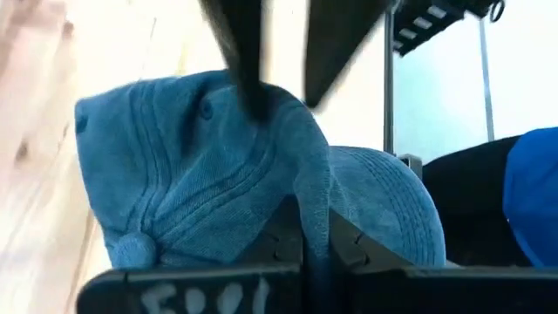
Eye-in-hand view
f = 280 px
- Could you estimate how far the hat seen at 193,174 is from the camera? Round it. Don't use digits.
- twelve centimetres
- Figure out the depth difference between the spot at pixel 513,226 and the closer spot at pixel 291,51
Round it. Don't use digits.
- twenty-three centimetres
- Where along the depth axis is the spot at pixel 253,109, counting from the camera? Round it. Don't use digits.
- eleven centimetres
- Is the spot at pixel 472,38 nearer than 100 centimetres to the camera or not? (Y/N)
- N
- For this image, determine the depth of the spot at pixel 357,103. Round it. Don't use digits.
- forty-six centimetres
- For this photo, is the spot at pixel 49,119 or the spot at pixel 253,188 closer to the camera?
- the spot at pixel 253,188
